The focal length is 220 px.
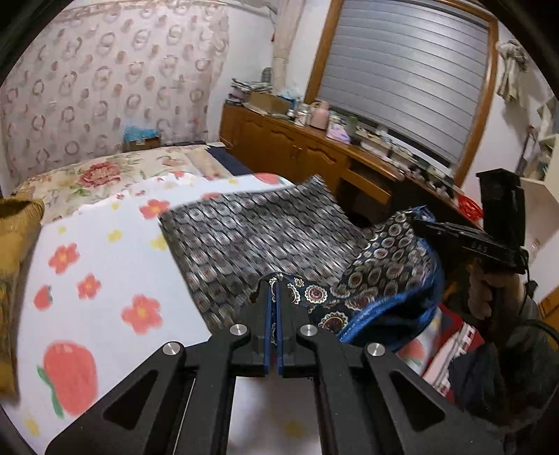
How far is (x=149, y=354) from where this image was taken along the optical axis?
15.0cm

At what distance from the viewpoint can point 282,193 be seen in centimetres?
33.7

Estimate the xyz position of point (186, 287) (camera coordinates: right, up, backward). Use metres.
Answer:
(-0.095, -0.056, -0.217)

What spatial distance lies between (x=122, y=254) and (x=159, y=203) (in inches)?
4.63

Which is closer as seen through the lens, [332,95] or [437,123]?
[437,123]

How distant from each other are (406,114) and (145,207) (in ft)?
5.47

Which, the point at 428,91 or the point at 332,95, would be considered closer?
the point at 428,91

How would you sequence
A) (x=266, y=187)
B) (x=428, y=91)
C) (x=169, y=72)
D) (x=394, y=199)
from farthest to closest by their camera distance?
(x=169, y=72), (x=428, y=91), (x=394, y=199), (x=266, y=187)

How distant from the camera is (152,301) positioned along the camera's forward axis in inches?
7.50

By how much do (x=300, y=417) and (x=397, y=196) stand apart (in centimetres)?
82.5

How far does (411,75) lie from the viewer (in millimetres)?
975

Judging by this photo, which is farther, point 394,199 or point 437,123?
point 437,123

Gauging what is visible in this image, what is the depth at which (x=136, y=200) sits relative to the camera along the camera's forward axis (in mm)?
303

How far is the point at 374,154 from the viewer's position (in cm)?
136.5

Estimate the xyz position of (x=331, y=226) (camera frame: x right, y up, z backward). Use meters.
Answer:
(0.089, 0.014, -0.327)

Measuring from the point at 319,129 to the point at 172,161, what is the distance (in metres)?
1.13

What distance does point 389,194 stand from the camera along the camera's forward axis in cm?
109.4

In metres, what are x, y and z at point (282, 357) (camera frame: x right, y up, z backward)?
(0.003, -0.044, -0.069)

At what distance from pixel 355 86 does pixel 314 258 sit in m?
1.72

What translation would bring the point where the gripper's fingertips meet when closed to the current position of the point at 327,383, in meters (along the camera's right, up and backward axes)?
(0.016, -0.009, 0.078)

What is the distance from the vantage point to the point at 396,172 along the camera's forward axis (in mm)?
1163

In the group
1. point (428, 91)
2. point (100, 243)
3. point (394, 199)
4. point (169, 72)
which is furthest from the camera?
point (169, 72)

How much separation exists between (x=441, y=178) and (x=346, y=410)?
144.9 cm

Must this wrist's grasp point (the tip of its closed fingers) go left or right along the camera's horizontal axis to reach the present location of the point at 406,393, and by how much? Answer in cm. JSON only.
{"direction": "right", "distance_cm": 4.4}

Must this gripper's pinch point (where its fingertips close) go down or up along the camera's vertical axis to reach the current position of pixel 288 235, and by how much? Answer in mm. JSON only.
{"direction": "up", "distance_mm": 35}

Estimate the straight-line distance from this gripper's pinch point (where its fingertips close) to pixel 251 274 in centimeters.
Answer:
10.5

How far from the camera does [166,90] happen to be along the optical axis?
138.6 cm
